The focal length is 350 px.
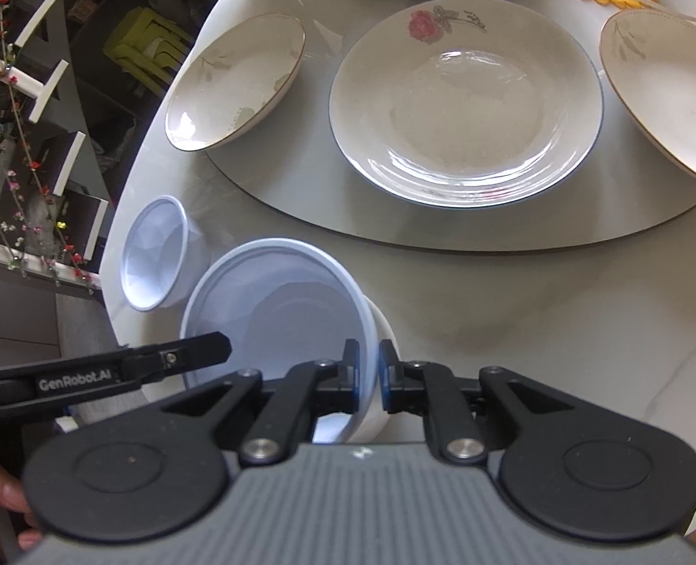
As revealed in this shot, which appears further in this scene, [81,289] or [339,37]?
[81,289]

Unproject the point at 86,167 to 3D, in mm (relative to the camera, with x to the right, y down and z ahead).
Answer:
(-1220, -510, 1209)

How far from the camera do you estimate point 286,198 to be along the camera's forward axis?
0.284 metres

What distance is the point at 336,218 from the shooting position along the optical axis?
0.864ft

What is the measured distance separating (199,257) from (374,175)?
0.630 feet

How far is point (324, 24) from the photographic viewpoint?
31.0cm

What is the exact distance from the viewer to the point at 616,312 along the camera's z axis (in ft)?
0.614

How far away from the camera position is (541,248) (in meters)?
0.202

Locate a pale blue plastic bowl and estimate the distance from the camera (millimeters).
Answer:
[284, 313], 186 millimeters

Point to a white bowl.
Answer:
(383, 331)

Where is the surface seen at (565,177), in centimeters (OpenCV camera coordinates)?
(12.5, -5.9, 16.5)

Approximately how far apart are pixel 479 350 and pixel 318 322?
4.51 inches

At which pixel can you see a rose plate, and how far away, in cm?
[467, 111], 22.6 cm

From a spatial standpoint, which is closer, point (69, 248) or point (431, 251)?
point (431, 251)

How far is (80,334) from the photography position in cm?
162.6

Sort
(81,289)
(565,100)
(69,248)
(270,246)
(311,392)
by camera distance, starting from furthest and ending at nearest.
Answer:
1. (81,289)
2. (69,248)
3. (565,100)
4. (270,246)
5. (311,392)

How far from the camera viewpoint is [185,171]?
37.3cm

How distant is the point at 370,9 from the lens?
0.290 meters

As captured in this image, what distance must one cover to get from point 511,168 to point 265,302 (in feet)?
0.571

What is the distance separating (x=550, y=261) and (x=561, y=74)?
0.462ft
